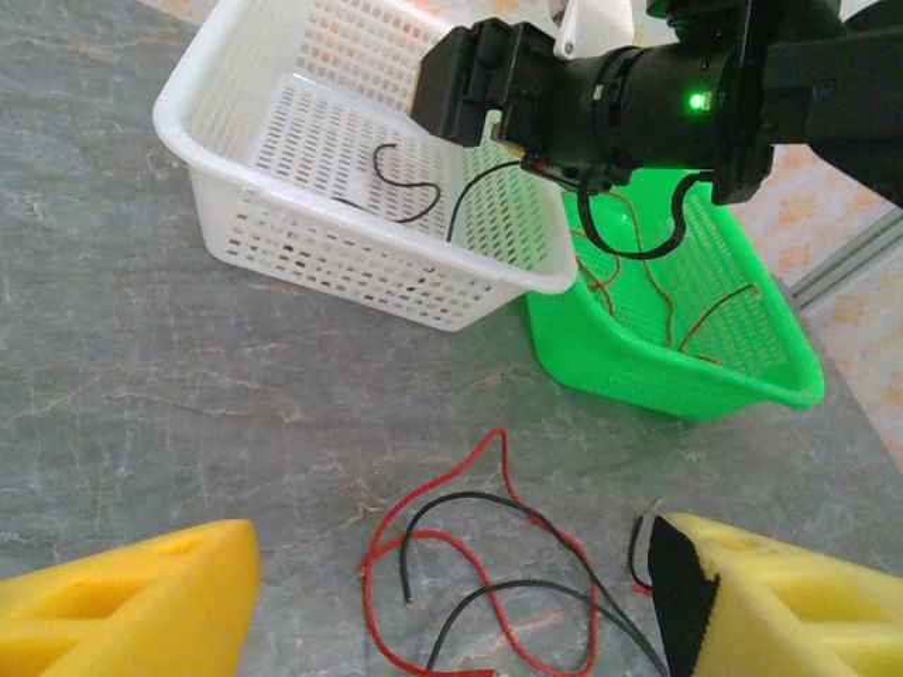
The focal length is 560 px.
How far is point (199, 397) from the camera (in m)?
0.31
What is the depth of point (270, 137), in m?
0.47
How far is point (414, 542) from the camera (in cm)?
31.8
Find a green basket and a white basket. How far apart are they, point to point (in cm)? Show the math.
Green basket: at (748, 356), depth ≈ 51.6 cm
White basket: at (277, 106), depth ≈ 50.4 cm
Difference in the image plane ≈ 49.3 cm
Depth difference = 51.6 − 50.4 = 1.2 cm
Straight-line distance = √(difference in the image plane² + depth difference²) = √(49.3² + 1.2²) = 49.3 cm
